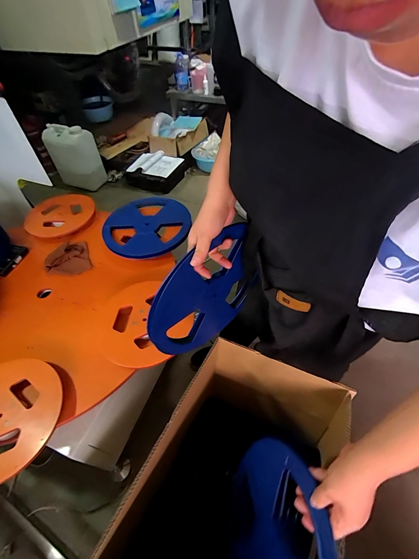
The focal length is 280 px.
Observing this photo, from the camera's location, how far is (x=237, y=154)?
0.351m

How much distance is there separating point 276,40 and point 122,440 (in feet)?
3.459

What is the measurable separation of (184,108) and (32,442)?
8.852ft

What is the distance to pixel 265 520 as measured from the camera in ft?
1.496

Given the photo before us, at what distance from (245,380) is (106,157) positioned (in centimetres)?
172.0

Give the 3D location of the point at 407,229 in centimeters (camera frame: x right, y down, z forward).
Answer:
(14.5, -3.6, 20.3)

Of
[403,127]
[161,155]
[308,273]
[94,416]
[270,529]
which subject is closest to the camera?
[403,127]

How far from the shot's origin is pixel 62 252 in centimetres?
95.3

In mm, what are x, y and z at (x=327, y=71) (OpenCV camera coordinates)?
(86, -151, 202)

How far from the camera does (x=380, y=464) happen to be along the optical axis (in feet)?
1.110

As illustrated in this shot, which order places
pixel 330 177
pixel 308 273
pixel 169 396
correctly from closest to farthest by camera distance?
pixel 330 177, pixel 308 273, pixel 169 396

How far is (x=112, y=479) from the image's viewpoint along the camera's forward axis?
36.89 inches

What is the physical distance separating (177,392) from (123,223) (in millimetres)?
701

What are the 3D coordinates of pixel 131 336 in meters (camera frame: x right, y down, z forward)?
(-0.209, 0.153, 0.741)

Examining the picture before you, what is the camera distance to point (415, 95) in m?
0.160

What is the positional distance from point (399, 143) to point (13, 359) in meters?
0.876

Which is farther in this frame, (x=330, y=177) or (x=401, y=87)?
(x=330, y=177)

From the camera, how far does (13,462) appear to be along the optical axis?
553 millimetres

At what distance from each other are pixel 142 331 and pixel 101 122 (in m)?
1.998

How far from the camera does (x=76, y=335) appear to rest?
772mm

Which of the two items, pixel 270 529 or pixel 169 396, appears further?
pixel 169 396

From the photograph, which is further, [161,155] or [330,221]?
[161,155]

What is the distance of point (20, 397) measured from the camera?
2.193 feet
